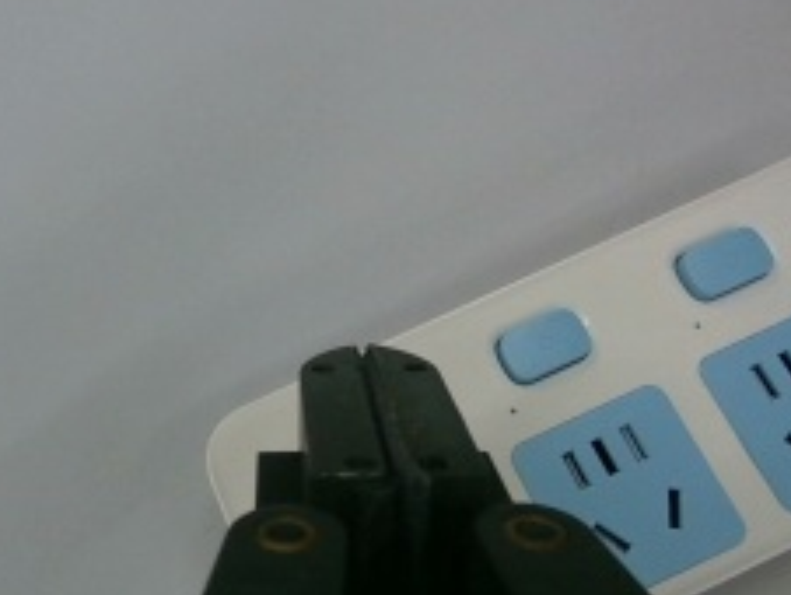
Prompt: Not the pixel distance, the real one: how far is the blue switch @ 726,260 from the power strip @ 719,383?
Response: 3cm

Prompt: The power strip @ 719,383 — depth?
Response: 15cm

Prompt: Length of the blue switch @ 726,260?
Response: 2cm

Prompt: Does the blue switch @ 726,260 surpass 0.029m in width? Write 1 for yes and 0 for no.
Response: 0

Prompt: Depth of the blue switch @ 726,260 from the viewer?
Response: 16cm

